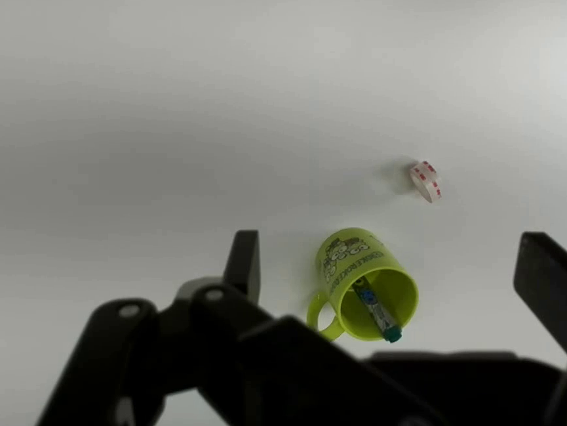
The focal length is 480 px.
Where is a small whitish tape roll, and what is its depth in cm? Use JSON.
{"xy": [425, 175], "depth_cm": 50.9}
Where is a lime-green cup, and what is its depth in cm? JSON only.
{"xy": [352, 257], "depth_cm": 49.4}
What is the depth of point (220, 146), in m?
0.48
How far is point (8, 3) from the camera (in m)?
0.41
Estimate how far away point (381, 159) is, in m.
0.53
